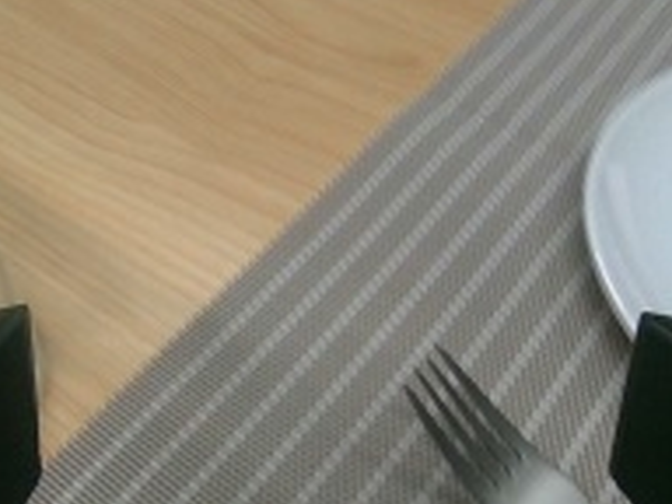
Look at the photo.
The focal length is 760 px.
Of point (145,250) and point (50,50), the more distant from the viewpoint is point (50,50).
From where the picture was taken, the fork near (526,484) is about 206 millimeters away.
The scene depth at point (141,376) is 225 millimeters.
